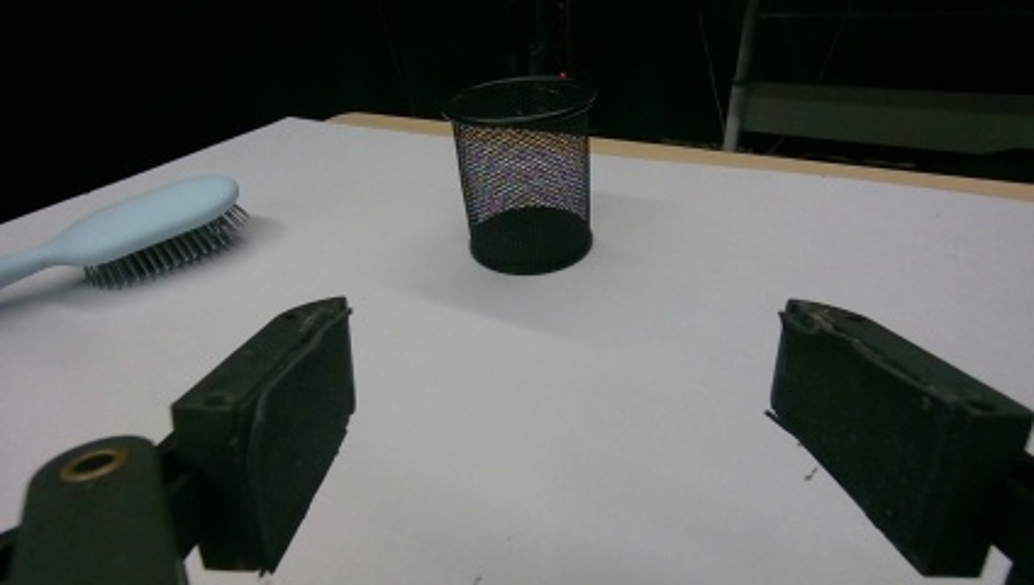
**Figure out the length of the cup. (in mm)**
128

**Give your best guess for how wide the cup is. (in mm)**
75

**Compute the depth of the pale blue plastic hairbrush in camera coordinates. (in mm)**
346

